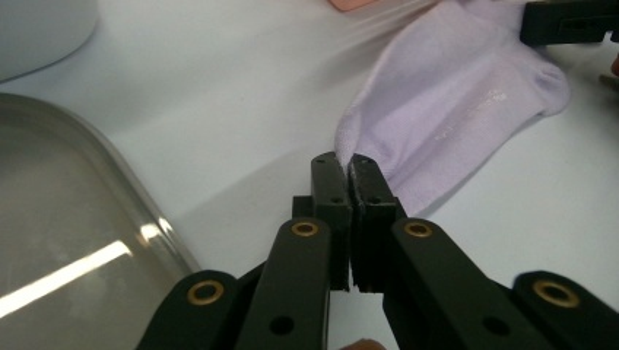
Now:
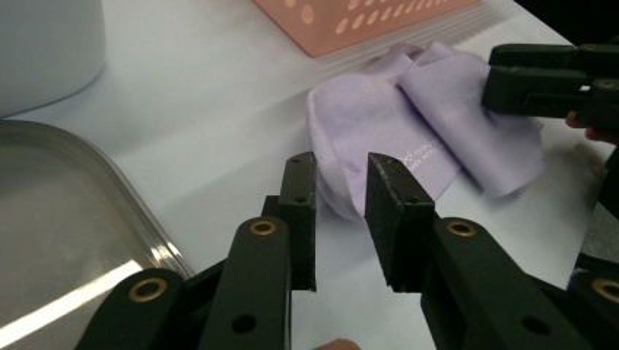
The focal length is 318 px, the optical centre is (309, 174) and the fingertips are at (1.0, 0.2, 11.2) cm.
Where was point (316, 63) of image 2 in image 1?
[346, 19]
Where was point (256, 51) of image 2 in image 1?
[277, 6]
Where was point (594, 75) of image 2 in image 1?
out of view
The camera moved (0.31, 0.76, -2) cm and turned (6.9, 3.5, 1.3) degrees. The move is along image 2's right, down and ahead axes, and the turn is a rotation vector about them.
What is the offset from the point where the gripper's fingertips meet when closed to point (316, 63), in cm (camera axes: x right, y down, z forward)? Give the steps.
In image 1: (346, 19)
Lens distortion: small
Without the rotation = (346, 19) rotated by (-6.9, -3.5, -1.3) degrees = (322, 64)
Shift in x = 322 - 316 = 6 px, too small to triangulate
Estimated depth ≈ 18.8 cm
Right of the camera = (x - centre x) · depth / focal length = (316 - 309) · 18.8 / 318 = 0.4 cm
Down from the camera = (y - centre y) · depth / focal length = (63 - 174) · 18.8 / 318 = -6.6 cm
Offset = (right, down, depth) - fingertips = (0.4, -6.6, 18.8) - (1.0, 0.2, 11.2) = (-0.6, -6.8, 7.6) cm
Between the fingers? no
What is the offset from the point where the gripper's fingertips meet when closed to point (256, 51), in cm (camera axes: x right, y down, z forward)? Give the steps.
In image 1: (277, 6)
Lens distortion: small
Without the rotation = (277, 6) rotated by (-6.9, -3.5, -1.3) degrees = (256, 52)
Shift in y = 52 - 51 = 1 px, too small to triangulate
Estimated depth ≈ 17.6 cm
Right of the camera = (x - centre x) · depth / focal length = (256 - 309) · 17.6 / 318 = -2.9 cm
Down from the camera = (y - centre y) · depth / focal length = (51 - 174) · 17.6 / 318 = -6.8 cm
Offset = (right, down, depth) - fingertips = (-2.9, -6.8, 17.6) - (1.0, 0.2, 11.2) = (-3.9, -7.0, 6.4) cm
Between the fingers? no
